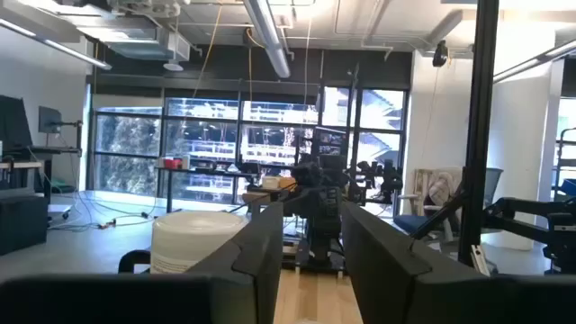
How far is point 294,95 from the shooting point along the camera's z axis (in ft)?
15.425

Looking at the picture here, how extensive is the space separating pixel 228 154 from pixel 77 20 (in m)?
2.790

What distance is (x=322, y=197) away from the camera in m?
0.598

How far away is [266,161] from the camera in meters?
4.706

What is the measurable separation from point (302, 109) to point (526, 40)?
9.975 ft

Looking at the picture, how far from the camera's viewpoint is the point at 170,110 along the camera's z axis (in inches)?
195.20

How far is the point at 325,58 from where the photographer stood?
15.320ft

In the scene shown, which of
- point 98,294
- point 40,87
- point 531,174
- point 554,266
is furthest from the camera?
point 40,87

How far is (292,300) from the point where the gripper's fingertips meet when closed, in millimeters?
551

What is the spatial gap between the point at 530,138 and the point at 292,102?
326.0cm

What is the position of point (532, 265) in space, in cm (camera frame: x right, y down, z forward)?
(269.3, 112.4, 320.6)

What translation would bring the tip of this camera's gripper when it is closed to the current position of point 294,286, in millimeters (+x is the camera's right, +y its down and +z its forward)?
(1, 257, 550)

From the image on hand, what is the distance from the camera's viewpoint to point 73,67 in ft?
15.758

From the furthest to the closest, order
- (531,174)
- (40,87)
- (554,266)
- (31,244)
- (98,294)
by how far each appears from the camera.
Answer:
(40,87) → (531,174) → (31,244) → (554,266) → (98,294)

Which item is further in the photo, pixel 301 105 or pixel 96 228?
pixel 301 105

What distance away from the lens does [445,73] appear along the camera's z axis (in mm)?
4216

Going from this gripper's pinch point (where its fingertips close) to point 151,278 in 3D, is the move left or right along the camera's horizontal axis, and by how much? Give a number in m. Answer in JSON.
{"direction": "left", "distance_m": 0.027}

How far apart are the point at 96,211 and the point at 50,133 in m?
1.244

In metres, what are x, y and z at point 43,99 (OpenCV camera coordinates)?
(-3.699, -0.982, 4.332)

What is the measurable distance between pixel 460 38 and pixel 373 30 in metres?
1.184

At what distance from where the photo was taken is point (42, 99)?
4.316m

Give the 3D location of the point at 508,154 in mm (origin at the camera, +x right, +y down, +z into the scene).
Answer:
(2818, -135, 3716)

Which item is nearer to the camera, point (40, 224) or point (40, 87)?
point (40, 224)

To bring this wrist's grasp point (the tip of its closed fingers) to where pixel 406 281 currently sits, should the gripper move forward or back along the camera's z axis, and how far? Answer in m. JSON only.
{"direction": "back", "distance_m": 0.049}

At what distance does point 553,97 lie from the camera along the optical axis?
3.613 m

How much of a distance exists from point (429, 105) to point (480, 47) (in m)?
3.928
